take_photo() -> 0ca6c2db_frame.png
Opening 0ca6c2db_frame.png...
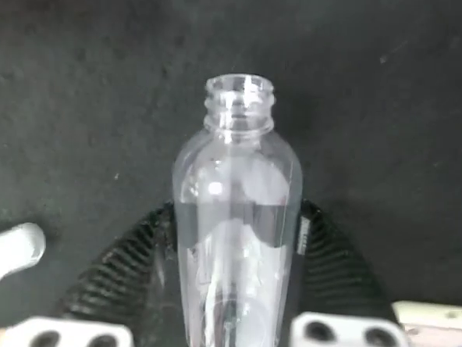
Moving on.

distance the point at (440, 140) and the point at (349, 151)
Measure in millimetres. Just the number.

29

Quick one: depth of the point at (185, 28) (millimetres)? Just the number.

112

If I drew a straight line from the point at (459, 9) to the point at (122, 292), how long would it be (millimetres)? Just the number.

122

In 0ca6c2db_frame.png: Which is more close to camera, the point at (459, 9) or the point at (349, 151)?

point at (459, 9)

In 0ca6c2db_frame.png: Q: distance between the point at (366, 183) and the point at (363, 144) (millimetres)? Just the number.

16

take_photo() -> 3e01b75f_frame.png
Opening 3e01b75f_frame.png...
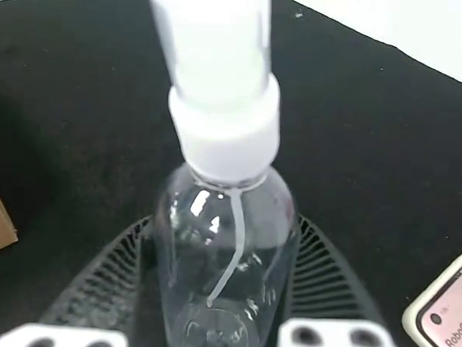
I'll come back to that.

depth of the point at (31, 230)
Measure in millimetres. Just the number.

185

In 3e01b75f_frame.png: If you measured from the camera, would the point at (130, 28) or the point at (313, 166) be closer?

point at (313, 166)

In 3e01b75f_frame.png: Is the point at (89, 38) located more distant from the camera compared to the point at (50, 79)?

Yes.

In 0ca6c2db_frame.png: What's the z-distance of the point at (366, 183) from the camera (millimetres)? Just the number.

134

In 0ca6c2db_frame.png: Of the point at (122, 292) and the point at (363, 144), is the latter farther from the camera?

Yes.

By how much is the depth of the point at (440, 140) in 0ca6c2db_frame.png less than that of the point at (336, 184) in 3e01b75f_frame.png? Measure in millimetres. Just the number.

98

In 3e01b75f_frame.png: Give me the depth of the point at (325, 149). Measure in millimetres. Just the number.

241

